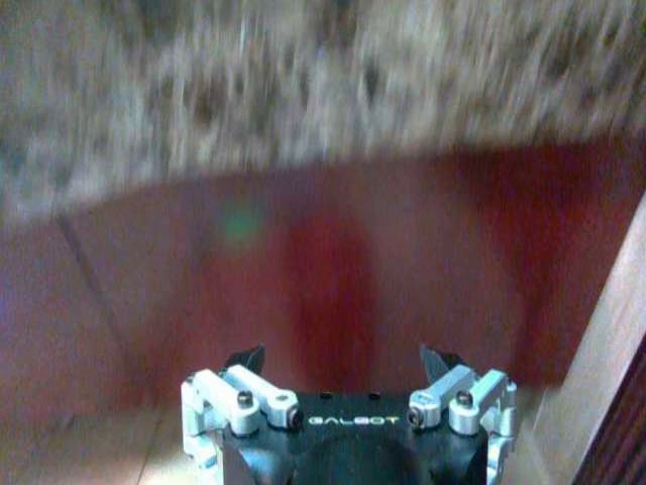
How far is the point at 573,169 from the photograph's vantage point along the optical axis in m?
0.385

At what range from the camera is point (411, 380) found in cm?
57.4

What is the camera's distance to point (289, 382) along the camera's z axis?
57.7 centimetres

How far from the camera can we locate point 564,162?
0.381 m

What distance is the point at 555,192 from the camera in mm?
402

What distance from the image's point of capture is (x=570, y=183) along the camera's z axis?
39.4cm

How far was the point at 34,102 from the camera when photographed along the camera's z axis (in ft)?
0.931

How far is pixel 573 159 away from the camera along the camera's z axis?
1.243 ft
